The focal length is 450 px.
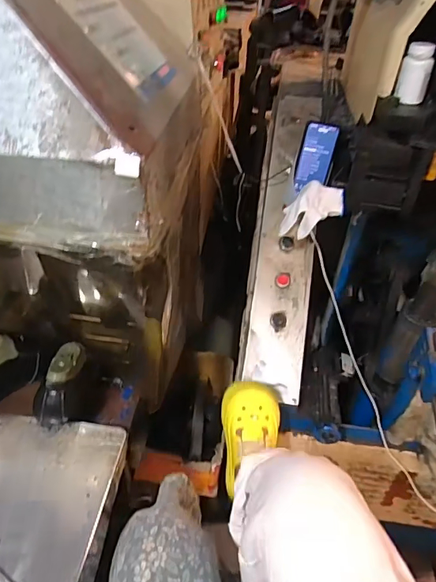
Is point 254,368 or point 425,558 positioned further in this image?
point 425,558

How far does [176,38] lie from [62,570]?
94.6 centimetres

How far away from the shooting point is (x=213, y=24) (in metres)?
1.108

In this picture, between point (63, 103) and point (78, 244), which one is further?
point (78, 244)

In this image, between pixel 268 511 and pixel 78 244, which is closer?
pixel 268 511

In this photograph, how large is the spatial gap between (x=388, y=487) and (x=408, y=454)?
0.439 feet

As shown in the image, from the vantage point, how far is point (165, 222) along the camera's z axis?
0.709 metres

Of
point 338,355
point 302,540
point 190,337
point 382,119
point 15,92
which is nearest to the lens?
point 302,540

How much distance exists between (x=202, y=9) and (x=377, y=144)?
569mm

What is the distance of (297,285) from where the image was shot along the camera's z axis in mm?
1020

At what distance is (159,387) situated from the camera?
883 mm

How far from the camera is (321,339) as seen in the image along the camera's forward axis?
1094 mm

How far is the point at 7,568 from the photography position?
22.53 inches

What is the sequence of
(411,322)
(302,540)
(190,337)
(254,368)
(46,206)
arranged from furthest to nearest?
(190,337)
(254,368)
(411,322)
(46,206)
(302,540)

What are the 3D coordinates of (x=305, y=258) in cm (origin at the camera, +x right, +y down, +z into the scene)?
(20.1, -7.6, 103.5)

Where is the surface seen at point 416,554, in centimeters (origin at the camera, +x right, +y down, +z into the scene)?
(56.2, 74.5, 126.9)

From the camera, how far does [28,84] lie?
0.559 m

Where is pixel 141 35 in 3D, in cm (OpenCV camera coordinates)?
(-13.1, -43.8, 77.2)

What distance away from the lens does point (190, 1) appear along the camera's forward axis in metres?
0.934

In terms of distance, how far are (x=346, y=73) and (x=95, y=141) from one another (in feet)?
2.840

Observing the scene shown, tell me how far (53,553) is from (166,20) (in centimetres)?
95.7

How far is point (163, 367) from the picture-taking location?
2.870ft

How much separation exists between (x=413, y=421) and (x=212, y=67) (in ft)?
3.144
